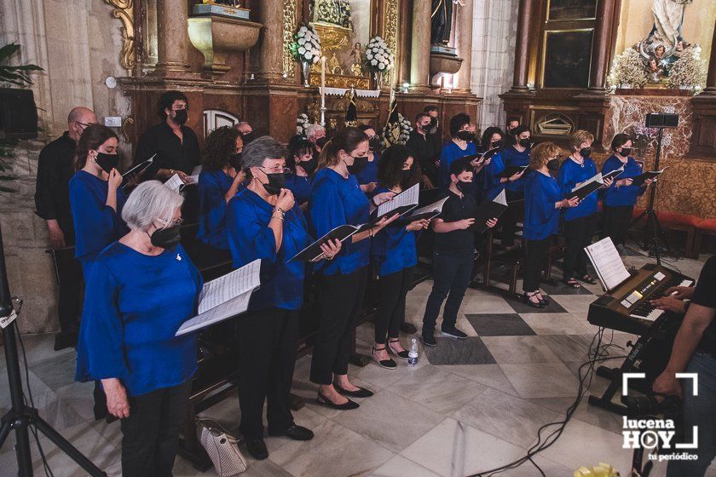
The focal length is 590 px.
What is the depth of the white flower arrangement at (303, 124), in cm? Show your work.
Edge pixels: (306, 113), (299, 135)
True size ≈ 31.5 cm
Apparent size = √((306 - 299)² + (135 - 113)²) = 23 px
Distance from the camera = focal length × true size / apparent size = 590 × 31.5 / 23 = 808.0 cm
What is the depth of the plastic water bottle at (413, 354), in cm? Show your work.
Edge pixels: (414, 338), (412, 366)
True size ≈ 23.6 cm
Apparent size = √((414 - 412)² + (366 - 338)²) = 28 px
Distance from the camera = focal length × true size / apparent size = 590 × 23.6 / 28 = 497.3 cm
